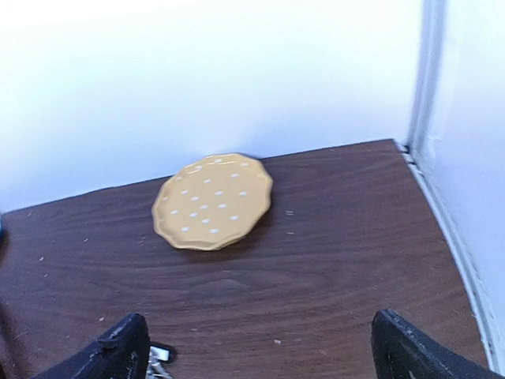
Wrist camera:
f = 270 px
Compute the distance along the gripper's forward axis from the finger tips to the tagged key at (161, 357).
4.3 inches

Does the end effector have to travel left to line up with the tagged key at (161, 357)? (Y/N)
Y

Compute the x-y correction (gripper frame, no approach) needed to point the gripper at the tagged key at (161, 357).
left by 4.8 inches, down by 8.7 inches

